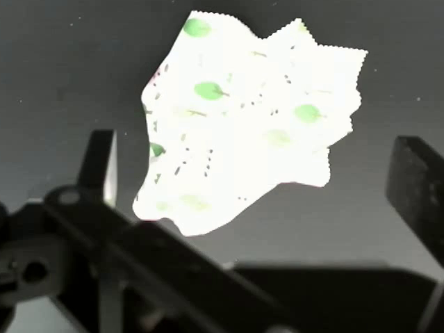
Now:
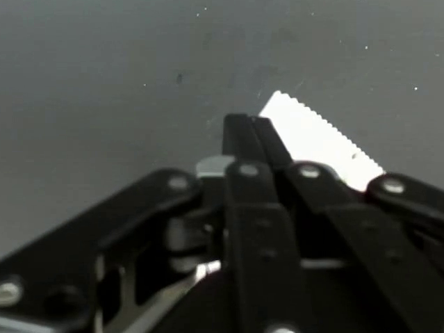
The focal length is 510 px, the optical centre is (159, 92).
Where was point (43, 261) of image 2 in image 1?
on the gripper
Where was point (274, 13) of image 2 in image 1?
[163, 21]
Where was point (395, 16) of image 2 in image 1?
[318, 23]
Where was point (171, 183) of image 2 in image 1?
on the gripper
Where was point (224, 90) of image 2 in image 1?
[113, 106]
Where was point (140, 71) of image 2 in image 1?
[11, 85]
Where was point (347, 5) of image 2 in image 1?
[256, 11]
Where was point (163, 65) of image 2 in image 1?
[37, 78]
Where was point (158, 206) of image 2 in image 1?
on the gripper
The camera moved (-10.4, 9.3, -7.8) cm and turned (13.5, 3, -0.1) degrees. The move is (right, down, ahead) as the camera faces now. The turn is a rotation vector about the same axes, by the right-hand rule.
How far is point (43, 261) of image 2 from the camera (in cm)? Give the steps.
Match in image 1: it moves with the camera, so can't triangulate
Depth ≈ 9.3 cm
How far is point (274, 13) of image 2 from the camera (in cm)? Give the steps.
Match in image 1: (163, 21)
Lens distortion: small
With the camera's turn undone = (163, 21) rotated by (-13.5, -3, 0.1) degrees = (136, 142)
Shift in x = 136 - 274 = -138 px
Pixels from centre = 136 - 159 = -23 px
Depth = (focal length × move right - pixels from centre × move ahead) / shift = (510 × (-10.4) - (-23) × (-7.8)) / (-138) = (-5304 - 179.4) / (-138) = -5483.4 / (-138) = 39.7 cm
